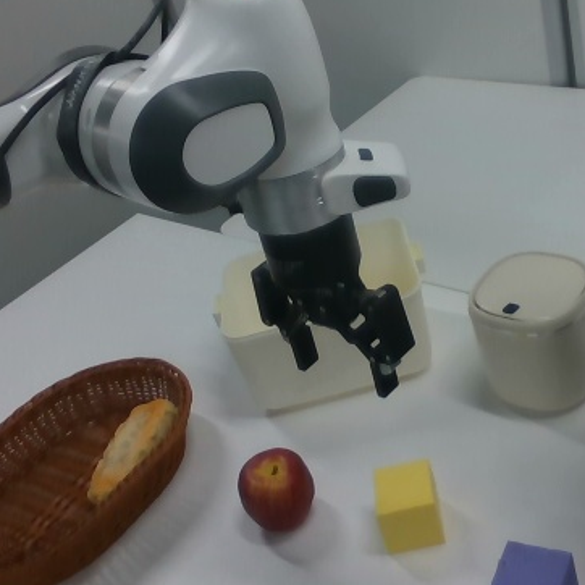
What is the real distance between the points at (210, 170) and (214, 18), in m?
0.101
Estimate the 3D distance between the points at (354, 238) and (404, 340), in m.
0.091
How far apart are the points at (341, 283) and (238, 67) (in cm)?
19.7
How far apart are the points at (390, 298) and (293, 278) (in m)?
0.076
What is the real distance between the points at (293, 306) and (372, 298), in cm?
8.3
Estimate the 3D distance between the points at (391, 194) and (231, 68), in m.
0.159
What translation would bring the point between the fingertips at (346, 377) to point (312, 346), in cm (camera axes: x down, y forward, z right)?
-2.5, 2.3, -3.1
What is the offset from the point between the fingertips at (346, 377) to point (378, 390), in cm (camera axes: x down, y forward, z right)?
0.6, -3.9, 2.8
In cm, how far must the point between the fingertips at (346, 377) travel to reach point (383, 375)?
5.7
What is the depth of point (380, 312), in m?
0.753
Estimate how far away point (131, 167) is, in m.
0.617
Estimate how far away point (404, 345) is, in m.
0.781
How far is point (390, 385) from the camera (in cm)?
80.3
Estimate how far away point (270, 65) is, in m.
0.658
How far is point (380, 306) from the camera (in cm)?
75.2
